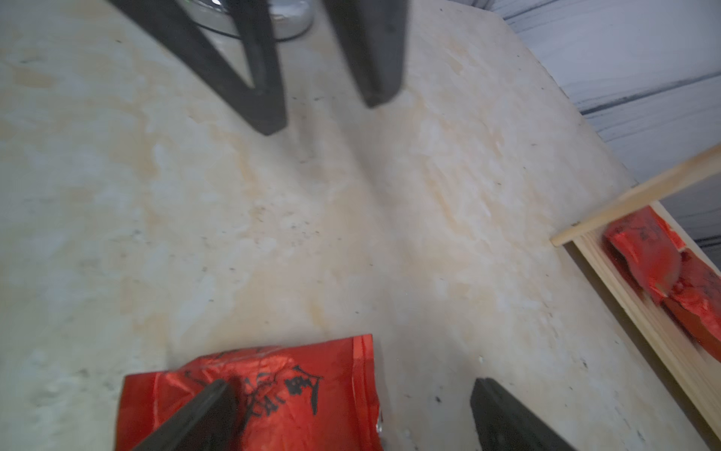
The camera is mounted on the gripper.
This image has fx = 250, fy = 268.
**sideways move needed to align with the red tea bag at <297, 387>?
A) 0.9 inches left
B) 0.9 inches right**
A) 0.9 inches left

**Give me the range from the camera to the red tea bag at <297, 387>.
A) 7.4 inches
B) 3.7 inches**
B) 3.7 inches

